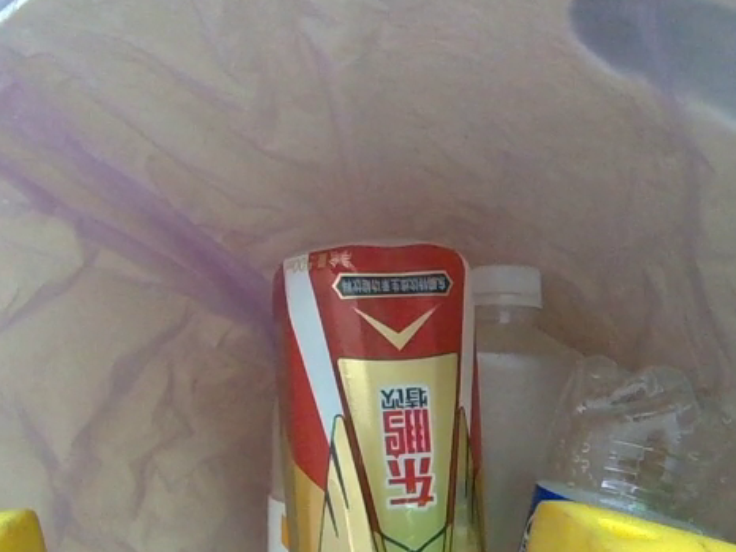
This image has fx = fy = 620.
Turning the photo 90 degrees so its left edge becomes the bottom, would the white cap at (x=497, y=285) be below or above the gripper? above
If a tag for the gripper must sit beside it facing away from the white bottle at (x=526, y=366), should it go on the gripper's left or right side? left
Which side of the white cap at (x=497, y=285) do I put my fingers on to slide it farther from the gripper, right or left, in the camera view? left
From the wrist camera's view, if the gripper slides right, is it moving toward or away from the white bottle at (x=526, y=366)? toward
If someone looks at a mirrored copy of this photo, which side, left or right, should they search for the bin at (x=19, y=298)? right
